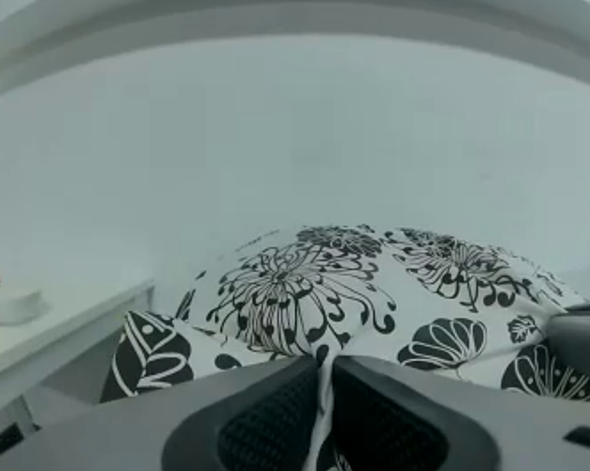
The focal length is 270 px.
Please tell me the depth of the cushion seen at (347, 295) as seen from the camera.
Relative to the camera, the cushion seen at (347, 295) sits at a depth of 12.8 centimeters.
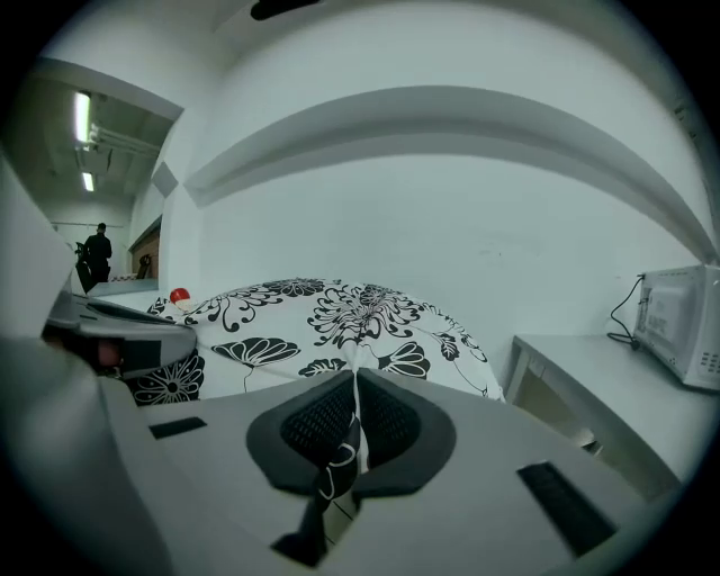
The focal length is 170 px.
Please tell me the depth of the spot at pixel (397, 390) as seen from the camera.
Relative to the camera, the spot at pixel (397, 390) sits at a depth of 7.2 centimeters.
